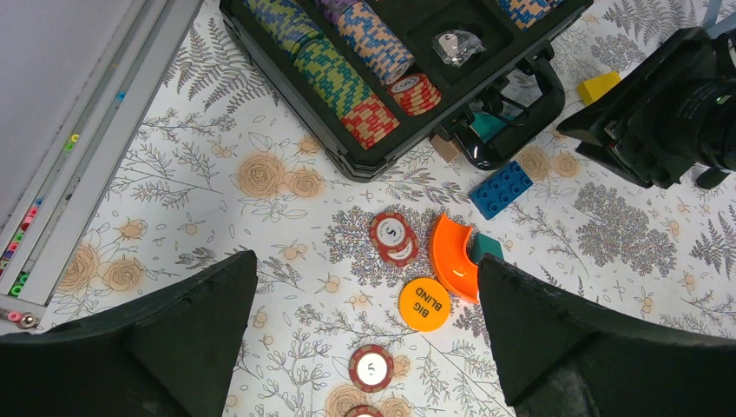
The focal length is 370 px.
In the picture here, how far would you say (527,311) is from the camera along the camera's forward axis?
0.100 metres

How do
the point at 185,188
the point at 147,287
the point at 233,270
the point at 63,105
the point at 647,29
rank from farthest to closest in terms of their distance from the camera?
the point at 647,29, the point at 63,105, the point at 185,188, the point at 147,287, the point at 233,270

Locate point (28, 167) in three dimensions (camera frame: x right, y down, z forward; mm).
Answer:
(-326, -43, 353)

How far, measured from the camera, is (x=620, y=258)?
0.392 metres

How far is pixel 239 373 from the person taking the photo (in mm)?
311

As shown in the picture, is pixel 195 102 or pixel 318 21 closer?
pixel 318 21

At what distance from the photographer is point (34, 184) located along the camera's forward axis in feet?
1.165

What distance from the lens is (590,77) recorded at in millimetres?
436

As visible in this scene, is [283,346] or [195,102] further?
[195,102]

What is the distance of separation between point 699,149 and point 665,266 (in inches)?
7.96

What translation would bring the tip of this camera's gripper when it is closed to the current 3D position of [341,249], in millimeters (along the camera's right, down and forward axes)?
(-24, 16, 197)

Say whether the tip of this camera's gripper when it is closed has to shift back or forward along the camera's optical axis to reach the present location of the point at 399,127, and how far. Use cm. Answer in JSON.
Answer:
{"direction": "forward", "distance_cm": 17.4}

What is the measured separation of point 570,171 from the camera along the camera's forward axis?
1.326 ft

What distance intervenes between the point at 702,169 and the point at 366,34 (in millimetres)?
423

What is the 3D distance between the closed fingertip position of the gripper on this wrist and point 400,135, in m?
0.194

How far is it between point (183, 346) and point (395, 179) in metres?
0.295

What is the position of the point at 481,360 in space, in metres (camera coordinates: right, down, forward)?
(0.104, 0.137, 0.345)

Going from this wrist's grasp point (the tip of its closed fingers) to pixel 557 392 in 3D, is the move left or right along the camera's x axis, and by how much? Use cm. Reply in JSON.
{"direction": "right", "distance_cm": 4.5}

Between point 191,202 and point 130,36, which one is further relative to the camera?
point 130,36

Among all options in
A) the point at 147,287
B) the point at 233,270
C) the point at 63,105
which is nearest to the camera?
the point at 233,270

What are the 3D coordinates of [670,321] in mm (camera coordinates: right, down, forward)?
(315, 114, 386)

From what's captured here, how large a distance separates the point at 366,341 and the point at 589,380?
10.91 inches

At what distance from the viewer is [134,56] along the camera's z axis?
1.228 feet

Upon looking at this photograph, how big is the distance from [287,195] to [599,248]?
1.068 ft

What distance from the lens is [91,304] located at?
304 millimetres

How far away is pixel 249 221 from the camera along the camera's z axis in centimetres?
33.8
